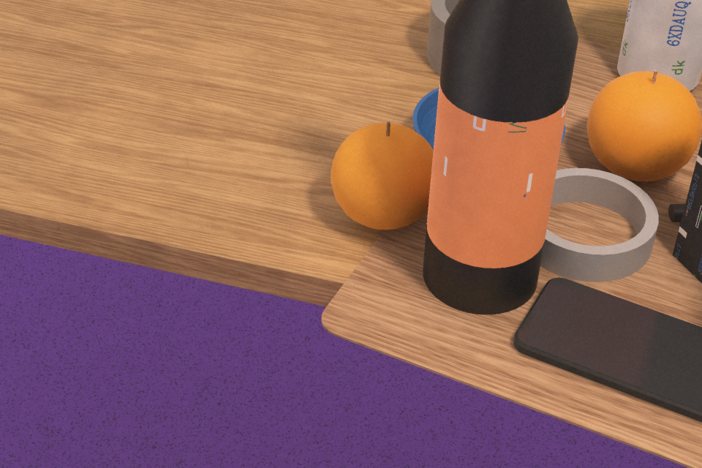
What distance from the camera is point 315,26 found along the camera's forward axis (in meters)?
1.094

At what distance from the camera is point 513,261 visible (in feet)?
2.630

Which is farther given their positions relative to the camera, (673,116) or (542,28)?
(673,116)

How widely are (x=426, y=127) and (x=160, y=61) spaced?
23.7 centimetres

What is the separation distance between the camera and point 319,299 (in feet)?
2.843

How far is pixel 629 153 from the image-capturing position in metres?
0.900

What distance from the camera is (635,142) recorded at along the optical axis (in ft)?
2.933

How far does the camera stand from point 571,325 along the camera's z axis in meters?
0.810

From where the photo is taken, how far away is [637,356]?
791 millimetres

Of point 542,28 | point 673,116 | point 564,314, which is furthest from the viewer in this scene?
point 673,116

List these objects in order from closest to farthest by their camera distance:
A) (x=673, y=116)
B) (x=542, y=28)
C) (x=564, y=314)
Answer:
(x=542, y=28) < (x=564, y=314) < (x=673, y=116)

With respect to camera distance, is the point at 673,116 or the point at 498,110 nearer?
the point at 498,110

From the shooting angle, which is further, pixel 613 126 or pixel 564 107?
pixel 613 126

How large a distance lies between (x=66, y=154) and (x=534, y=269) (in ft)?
1.169

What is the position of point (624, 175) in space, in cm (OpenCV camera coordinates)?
(19.4, -4.1, 92.1)

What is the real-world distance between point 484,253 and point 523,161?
0.072m

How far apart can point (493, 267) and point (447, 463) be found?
1.086 meters

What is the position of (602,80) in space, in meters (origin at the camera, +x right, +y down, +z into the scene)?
(0.202, -0.124, 1.041)

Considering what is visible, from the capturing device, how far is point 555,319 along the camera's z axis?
81.4cm

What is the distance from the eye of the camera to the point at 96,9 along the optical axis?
43.48 inches

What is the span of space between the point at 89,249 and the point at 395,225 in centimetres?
21.5

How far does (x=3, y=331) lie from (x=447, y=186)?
4.547 feet

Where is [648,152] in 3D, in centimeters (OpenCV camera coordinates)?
(20.6, -5.6, 89.5)
